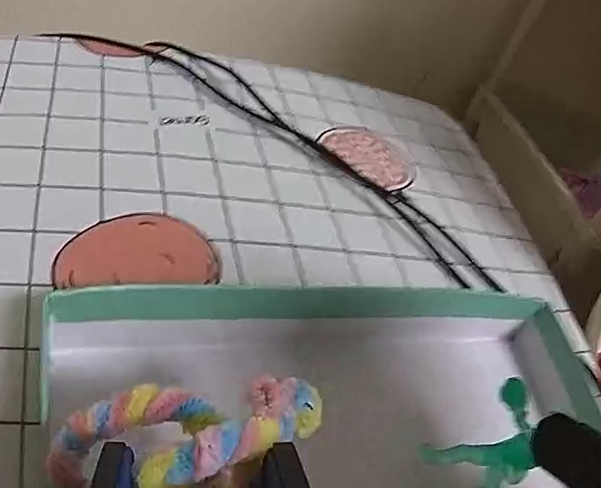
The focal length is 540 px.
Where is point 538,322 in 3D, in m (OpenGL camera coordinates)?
(0.121, -0.035, -0.251)

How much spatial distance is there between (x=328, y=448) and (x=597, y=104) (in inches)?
21.26

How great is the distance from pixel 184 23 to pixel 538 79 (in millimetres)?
346

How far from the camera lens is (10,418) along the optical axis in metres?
0.149

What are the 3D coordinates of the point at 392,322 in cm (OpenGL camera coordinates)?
(3.9, -3.2, -22.3)

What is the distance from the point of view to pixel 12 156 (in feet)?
0.757

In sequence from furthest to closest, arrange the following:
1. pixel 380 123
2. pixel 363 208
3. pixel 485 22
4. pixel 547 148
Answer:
pixel 547 148 > pixel 485 22 > pixel 380 123 > pixel 363 208

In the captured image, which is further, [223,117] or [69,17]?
[69,17]

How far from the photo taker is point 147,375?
0.576 ft

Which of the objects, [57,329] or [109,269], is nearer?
[57,329]

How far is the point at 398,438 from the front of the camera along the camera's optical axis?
19.7cm

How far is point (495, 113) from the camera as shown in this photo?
0.486 m

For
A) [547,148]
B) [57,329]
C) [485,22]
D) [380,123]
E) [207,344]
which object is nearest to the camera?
[57,329]

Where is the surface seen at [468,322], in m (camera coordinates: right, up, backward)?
(0.079, -0.034, -0.242)

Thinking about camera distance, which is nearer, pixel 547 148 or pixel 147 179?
pixel 147 179

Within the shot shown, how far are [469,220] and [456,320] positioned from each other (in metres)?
0.112

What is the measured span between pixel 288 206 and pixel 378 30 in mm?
265

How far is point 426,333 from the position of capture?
23.5cm

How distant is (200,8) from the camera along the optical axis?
1.331ft

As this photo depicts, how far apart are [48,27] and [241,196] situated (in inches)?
9.97

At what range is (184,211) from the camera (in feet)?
0.800

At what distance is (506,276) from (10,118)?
0.951 ft

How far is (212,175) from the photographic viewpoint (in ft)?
0.880
